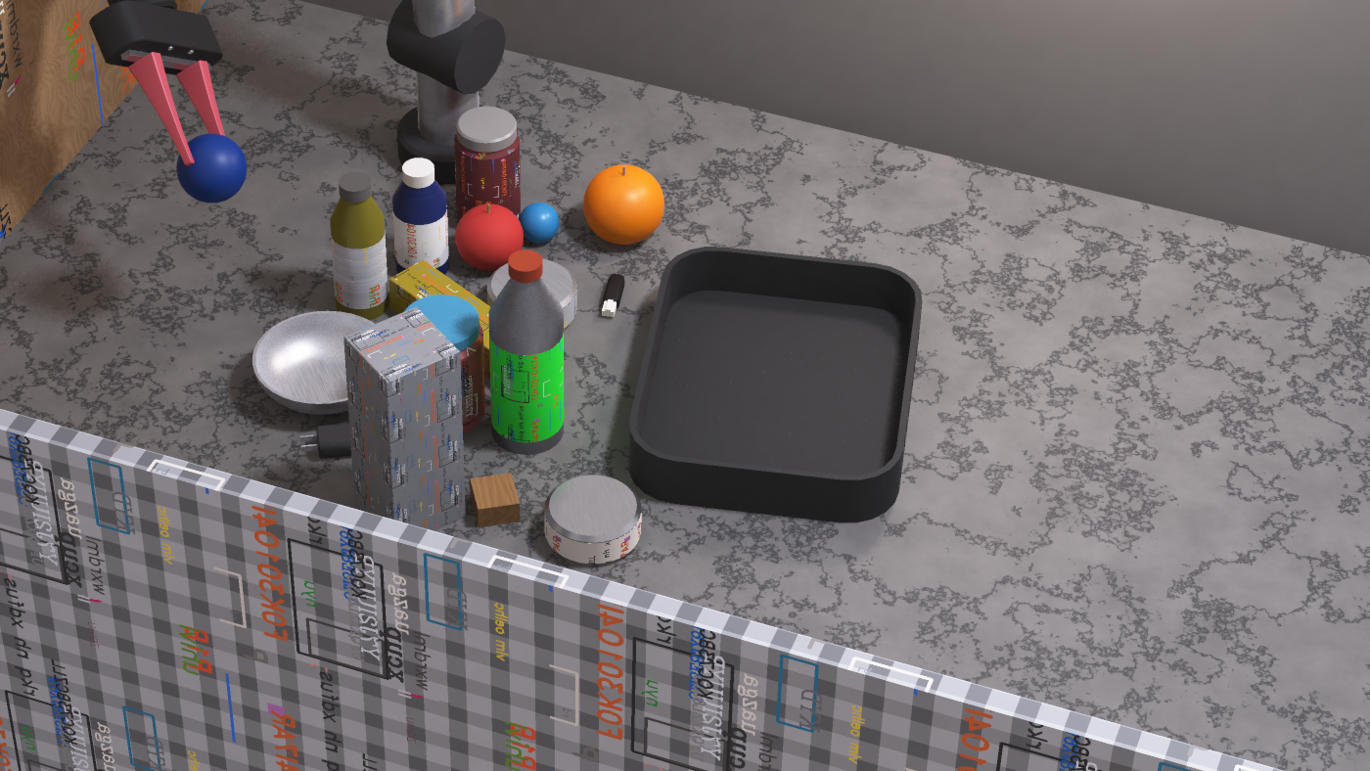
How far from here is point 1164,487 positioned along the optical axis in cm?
282.6

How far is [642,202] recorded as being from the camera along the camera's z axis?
118.92 inches

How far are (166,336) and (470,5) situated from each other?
1.421 feet

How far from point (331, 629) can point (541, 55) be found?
3.801ft

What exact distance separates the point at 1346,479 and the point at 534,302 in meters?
0.754

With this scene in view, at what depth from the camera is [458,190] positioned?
10.008 ft

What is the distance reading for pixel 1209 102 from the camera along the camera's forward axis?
10.187ft

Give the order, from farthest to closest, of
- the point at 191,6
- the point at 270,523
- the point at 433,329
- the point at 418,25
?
the point at 191,6 > the point at 418,25 > the point at 433,329 > the point at 270,523

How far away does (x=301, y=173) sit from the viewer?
3139mm

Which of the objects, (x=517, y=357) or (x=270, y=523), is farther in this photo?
(x=517, y=357)

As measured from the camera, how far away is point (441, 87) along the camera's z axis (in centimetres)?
307.4

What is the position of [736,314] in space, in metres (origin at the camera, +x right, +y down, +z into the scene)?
(0.049, -0.068, 2.987)

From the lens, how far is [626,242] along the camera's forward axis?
3043 mm

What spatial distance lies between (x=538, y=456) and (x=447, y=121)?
0.432 meters

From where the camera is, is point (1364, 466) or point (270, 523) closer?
point (270, 523)

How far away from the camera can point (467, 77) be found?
3.052m

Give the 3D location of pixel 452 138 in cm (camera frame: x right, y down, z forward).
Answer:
(-23.1, -24.6, 311.7)
